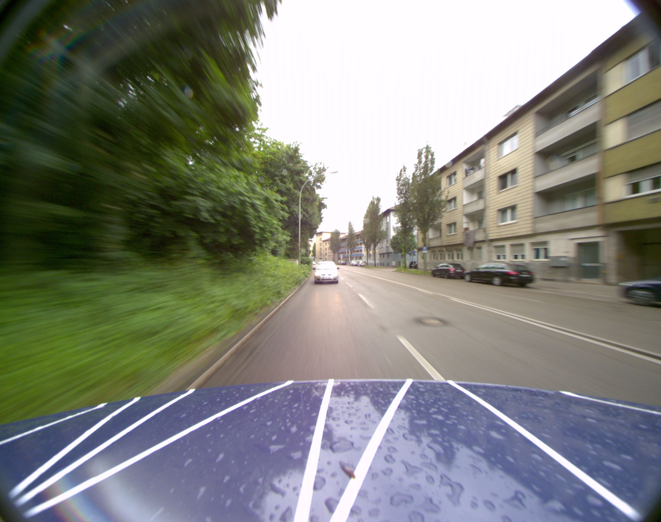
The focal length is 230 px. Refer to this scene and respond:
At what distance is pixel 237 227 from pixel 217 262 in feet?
6.49

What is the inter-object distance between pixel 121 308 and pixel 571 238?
21711 millimetres

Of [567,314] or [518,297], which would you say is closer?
[567,314]

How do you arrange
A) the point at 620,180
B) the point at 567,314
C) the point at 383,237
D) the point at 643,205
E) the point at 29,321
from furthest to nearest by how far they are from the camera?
the point at 383,237 → the point at 620,180 → the point at 643,205 → the point at 567,314 → the point at 29,321

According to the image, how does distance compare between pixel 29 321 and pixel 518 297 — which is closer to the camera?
pixel 29 321

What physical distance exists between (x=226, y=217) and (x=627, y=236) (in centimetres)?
1960

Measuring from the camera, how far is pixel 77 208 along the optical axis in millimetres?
3919

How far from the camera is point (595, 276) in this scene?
13.7m

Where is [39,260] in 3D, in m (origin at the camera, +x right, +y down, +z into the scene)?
(-5.30, -0.06, 4.21)

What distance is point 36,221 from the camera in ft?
10.0

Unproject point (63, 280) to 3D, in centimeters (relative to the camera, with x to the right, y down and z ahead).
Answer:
(-498, 31, 430)

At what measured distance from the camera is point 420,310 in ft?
26.7

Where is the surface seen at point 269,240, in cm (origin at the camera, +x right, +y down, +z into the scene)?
(-223, -81, 832)

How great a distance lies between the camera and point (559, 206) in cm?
1636

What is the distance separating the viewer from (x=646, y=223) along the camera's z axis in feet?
36.4

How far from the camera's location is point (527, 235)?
17471mm

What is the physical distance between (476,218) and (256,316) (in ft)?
86.8

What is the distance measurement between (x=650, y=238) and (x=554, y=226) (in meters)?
3.99

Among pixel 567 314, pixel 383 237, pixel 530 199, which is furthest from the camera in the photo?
pixel 383 237

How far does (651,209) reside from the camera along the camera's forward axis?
10.9 meters

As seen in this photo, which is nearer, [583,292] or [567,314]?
[567,314]

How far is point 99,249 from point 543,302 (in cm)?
1518

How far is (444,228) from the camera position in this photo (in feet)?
95.2
